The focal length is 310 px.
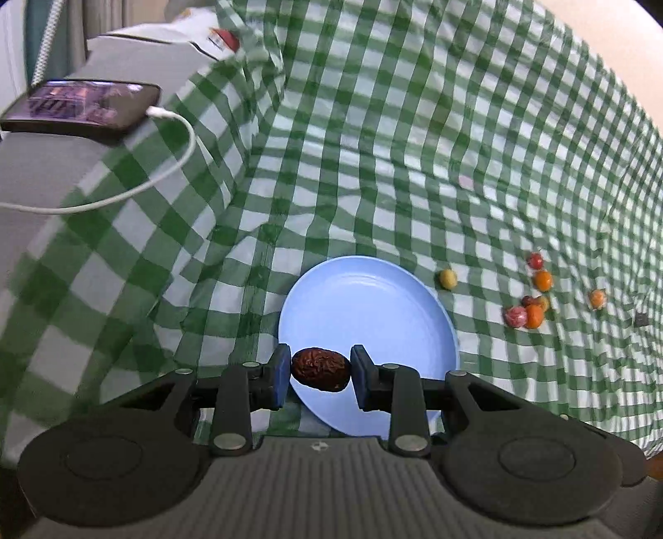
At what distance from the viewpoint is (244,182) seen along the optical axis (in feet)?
1.26

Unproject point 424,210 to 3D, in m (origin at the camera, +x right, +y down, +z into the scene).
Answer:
(0.161, -0.103, 0.456)

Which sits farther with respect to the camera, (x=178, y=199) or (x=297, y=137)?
(x=297, y=137)

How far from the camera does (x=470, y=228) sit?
1.543ft

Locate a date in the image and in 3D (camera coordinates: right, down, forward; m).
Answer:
(320,369), at (-0.001, 0.041, 0.133)

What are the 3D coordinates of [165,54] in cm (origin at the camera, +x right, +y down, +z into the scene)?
(-17.9, -25.4, 25.0)

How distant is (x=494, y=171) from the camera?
0.54 metres

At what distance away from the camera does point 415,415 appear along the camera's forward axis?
70mm

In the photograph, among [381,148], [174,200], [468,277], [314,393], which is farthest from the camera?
[381,148]

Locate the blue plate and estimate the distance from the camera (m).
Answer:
[369, 303], 0.338 m

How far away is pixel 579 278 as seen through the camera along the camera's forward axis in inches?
19.82

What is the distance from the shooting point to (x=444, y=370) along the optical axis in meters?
0.31

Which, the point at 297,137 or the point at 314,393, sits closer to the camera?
the point at 314,393

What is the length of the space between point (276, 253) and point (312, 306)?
74mm

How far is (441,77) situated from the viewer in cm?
44.6

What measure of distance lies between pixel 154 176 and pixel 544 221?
71.6cm

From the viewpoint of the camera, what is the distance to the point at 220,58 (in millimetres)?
296

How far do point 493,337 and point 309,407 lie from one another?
0.27 meters

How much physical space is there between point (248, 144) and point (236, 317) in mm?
237
